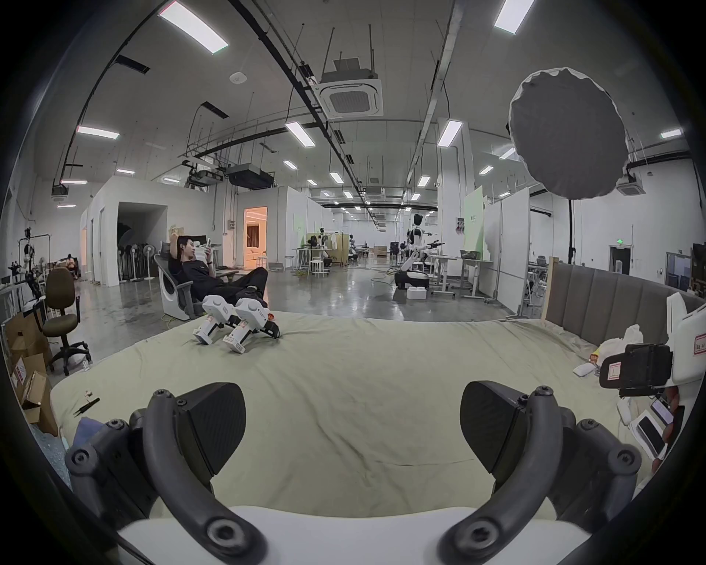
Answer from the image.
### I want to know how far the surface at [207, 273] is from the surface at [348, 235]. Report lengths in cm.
about 592.2 centimeters

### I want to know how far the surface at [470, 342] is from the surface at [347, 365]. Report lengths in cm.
about 51.7 centimeters

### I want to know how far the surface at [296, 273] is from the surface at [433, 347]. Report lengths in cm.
about 564.0 centimeters

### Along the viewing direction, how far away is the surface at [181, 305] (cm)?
about 127.4 centimeters

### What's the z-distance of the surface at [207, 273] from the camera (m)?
about 1.580 meters

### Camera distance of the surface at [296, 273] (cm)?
about 598.2 centimeters

